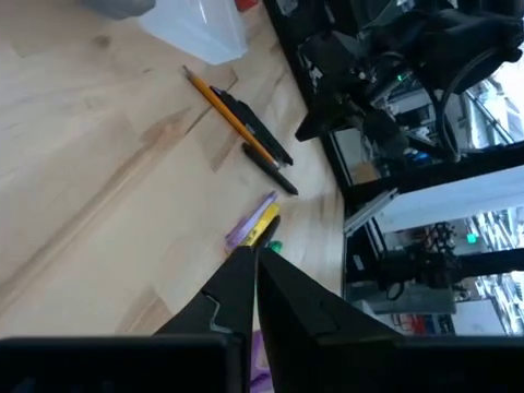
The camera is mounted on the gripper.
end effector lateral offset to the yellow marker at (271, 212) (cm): 4 right
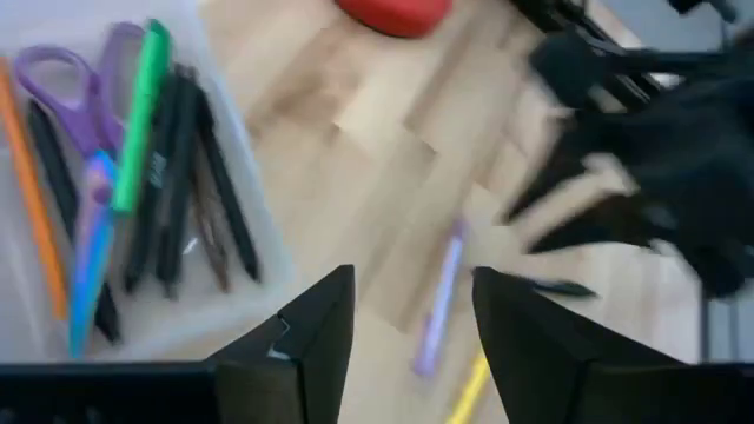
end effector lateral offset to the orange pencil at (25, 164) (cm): 20 left
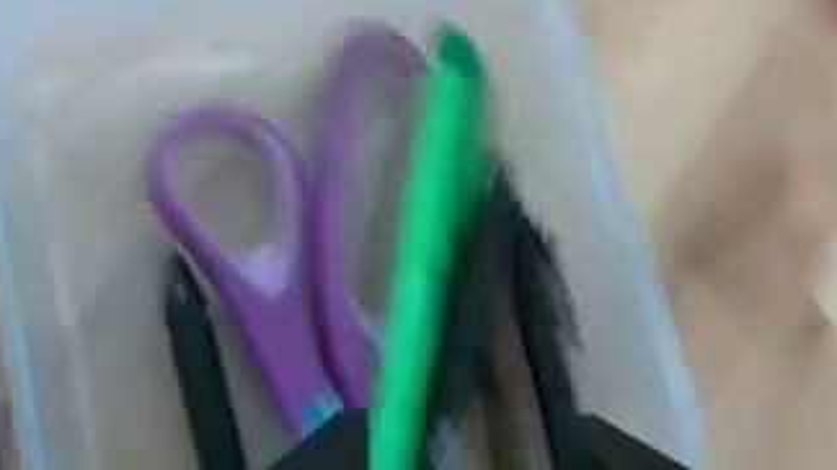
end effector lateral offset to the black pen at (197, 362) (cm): 5 left
